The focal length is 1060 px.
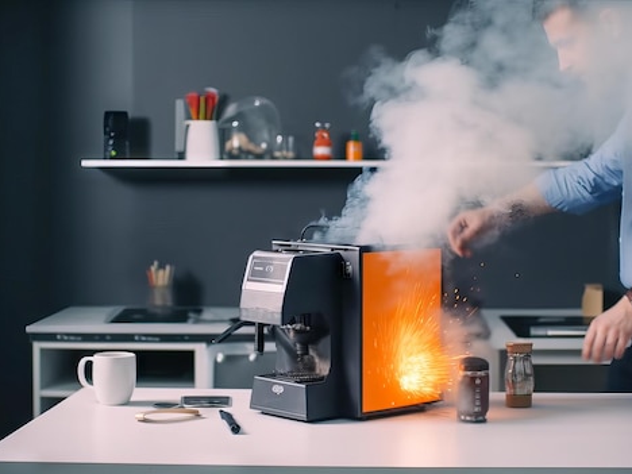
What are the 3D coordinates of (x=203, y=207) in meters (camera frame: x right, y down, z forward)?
(-0.52, -0.14, 4.93)

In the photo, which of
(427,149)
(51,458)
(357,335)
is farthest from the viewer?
(427,149)

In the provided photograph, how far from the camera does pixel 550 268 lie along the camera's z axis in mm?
4844

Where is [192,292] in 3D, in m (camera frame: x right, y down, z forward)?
(-0.57, 0.26, 4.92)

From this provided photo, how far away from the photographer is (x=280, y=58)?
4.88 meters

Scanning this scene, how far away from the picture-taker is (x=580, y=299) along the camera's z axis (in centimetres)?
484

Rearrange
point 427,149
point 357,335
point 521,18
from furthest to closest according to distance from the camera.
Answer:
point 521,18 > point 427,149 > point 357,335

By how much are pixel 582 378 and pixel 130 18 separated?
259 cm

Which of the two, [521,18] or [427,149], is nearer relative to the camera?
[427,149]

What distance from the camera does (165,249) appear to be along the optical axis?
16.2 feet

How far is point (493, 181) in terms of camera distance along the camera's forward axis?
4118 millimetres

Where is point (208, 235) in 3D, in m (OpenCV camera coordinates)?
(-0.50, -0.01, 4.93)

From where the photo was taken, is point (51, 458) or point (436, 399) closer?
point (51, 458)

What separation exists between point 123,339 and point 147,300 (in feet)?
2.18

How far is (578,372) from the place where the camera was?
436 cm

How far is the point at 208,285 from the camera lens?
4928 millimetres

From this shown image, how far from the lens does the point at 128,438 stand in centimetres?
210

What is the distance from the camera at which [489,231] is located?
310 centimetres

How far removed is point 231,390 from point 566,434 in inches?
34.1

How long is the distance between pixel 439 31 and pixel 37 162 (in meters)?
1.95

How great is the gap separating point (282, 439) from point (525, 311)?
288 centimetres

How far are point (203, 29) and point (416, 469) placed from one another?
340cm

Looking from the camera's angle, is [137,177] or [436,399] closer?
[436,399]
